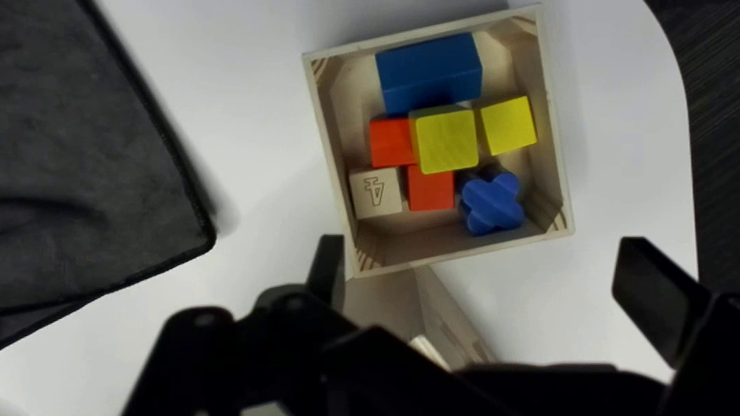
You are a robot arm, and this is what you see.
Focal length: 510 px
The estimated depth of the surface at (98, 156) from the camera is 35 centimeters.
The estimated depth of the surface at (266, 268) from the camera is 37 centimeters.
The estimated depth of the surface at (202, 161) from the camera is 35 centimeters.
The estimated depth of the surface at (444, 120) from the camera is 25 centimeters.
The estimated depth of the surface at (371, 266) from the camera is 30 centimeters.
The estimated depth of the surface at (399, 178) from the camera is 32 centimeters.
